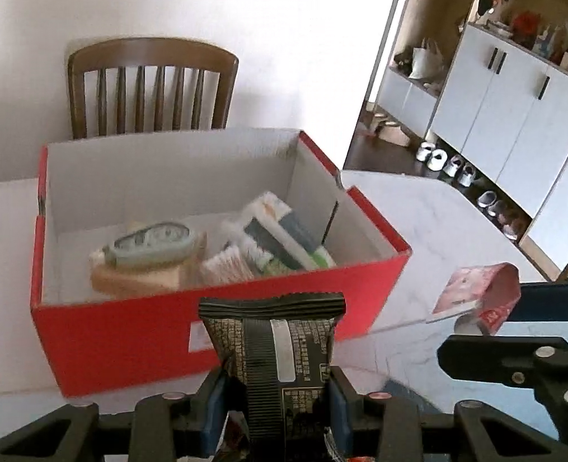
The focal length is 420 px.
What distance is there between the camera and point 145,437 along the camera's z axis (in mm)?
75

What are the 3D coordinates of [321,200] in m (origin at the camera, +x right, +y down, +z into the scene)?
(0.039, -0.032, 0.439)

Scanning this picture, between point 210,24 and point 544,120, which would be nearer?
point 210,24

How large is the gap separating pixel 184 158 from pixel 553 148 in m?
2.11

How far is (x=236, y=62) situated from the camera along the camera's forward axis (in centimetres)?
104.8

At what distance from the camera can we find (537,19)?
2055 mm

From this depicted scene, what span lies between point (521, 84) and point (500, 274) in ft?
7.67

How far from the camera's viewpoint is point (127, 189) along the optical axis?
415 mm

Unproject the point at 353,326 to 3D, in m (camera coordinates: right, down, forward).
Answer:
(0.063, 0.085, 0.367)

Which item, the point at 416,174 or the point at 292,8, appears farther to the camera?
the point at 416,174

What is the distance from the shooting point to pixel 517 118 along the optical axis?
6.670ft

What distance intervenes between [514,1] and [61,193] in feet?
9.57

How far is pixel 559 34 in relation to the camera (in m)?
1.92

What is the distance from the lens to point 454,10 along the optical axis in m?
2.56

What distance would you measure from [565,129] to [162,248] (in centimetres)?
217.3

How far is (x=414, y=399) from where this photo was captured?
1.117 feet

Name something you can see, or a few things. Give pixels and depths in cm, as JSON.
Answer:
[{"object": "red box", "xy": [140, 336], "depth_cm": 25.6}, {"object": "white counter", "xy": [437, 217], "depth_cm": 60.2}, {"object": "wooden chair", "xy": [152, 88], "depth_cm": 109.1}, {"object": "black snack packet", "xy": [275, 345], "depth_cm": 13.7}]
